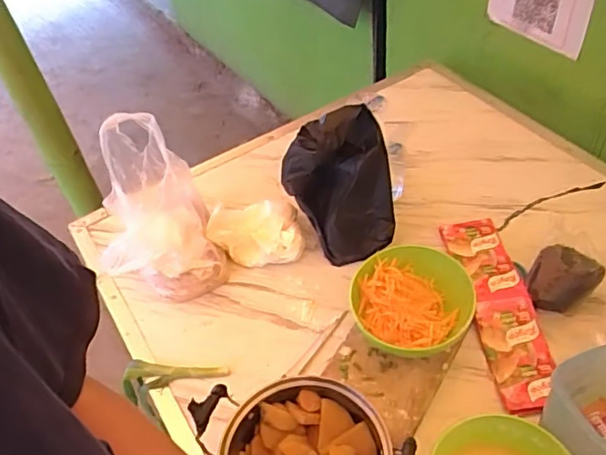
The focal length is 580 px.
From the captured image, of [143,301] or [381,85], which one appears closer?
[143,301]

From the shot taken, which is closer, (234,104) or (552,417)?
(552,417)

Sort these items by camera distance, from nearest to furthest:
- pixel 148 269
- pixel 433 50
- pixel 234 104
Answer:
pixel 148 269, pixel 433 50, pixel 234 104

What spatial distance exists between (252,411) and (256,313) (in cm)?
19.7

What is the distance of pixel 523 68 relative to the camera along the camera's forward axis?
1150 millimetres

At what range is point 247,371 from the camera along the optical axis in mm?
764

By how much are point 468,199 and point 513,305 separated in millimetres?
228

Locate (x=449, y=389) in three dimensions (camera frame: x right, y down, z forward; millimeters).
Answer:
(184, 202, 723)

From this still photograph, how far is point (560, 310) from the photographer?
75.3 centimetres

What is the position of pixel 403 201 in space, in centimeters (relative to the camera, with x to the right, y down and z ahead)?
(16.5, -4.3, 95.4)

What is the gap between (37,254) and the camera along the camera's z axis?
0.364 metres

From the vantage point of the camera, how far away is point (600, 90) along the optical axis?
1024 millimetres

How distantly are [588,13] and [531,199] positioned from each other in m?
0.330

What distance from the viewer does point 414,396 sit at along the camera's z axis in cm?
71.6

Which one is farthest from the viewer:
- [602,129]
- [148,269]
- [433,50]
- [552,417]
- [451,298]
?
[433,50]

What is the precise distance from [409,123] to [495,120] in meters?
0.156

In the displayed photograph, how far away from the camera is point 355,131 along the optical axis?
81.9 centimetres

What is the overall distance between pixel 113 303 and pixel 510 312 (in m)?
0.567

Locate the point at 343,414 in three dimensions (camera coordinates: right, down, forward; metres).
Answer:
(0.046, 0.213, 0.658)

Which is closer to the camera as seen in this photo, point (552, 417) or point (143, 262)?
point (552, 417)

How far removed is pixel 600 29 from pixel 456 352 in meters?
0.613

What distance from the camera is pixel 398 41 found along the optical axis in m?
1.403

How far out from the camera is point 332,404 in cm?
66.1
